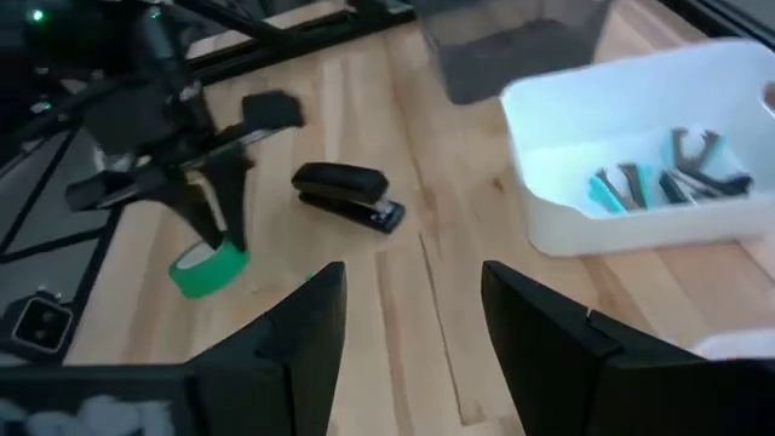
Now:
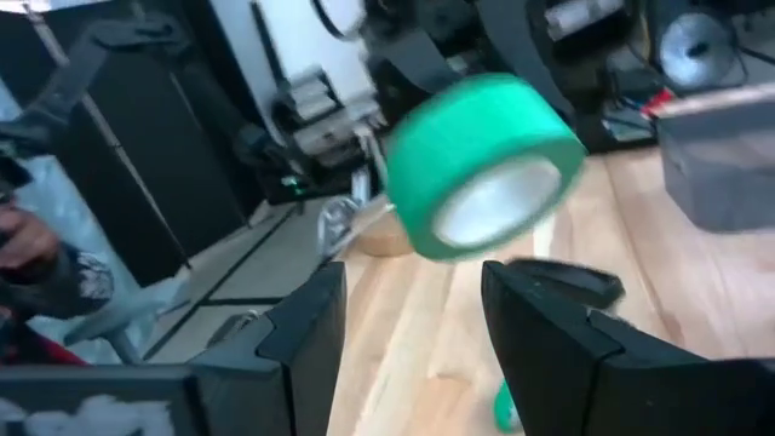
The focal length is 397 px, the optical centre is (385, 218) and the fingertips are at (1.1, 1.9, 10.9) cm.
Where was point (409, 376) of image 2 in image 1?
[230, 300]
